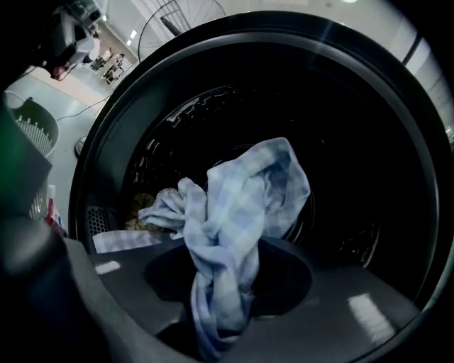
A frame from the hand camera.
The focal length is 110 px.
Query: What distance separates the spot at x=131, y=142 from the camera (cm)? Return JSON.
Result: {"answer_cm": 21.3}
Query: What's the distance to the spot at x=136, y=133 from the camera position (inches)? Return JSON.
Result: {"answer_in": 8.3}
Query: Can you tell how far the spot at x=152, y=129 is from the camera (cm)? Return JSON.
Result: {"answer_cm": 23.1}
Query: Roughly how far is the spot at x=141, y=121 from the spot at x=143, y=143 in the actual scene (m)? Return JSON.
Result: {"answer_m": 0.059}
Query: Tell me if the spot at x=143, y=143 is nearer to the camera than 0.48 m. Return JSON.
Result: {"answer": true}
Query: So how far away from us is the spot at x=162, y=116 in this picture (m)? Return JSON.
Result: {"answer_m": 0.228}
